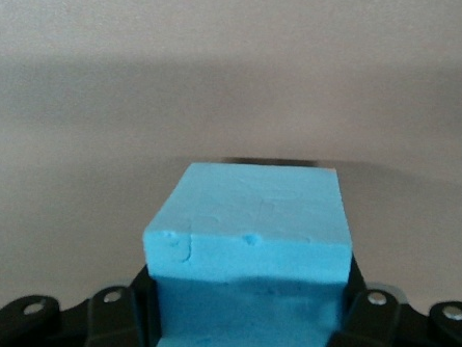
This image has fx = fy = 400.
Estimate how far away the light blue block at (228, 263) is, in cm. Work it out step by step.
Physical size ≈ 5.8 cm
Edge pixels: (147, 263), (349, 263)
Size in pixels = 349 - 147 = 202 px
Depth = focal length · physical size / size in pixels = 400 · 5.8 / 202 = 11.5 cm
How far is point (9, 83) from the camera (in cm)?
18.5
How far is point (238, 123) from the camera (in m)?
0.185
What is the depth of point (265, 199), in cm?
13.3
